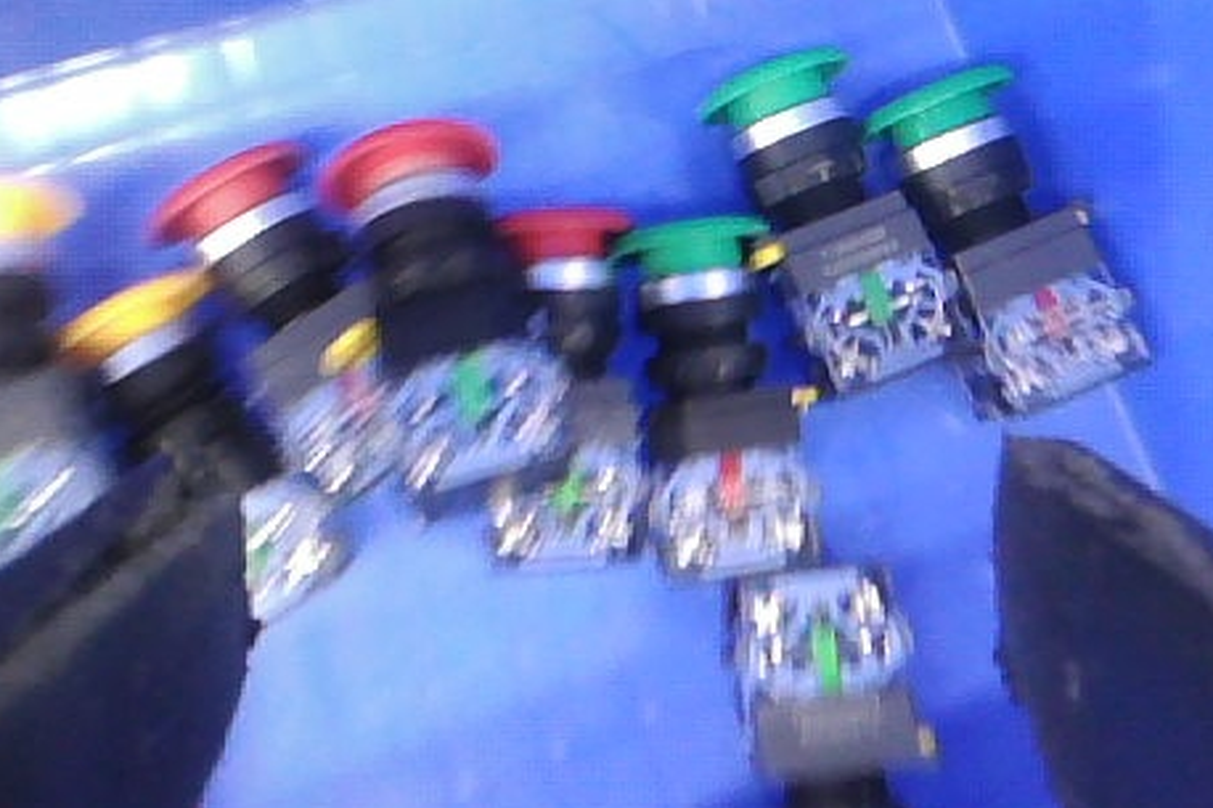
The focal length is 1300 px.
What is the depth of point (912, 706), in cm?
26.7
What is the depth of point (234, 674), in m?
0.105
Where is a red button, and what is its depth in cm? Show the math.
Pixel: (244, 181)
Endpoints: (152, 232), (303, 150)
Span in pixels = √((303 - 152)² + (232 - 150)²) = 172 px
Real span ≈ 3.7 cm
Distance = focal length · real span / span in pixels = 1300 · 3.7 / 172 = 28.0 cm
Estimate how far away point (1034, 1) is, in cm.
30.0
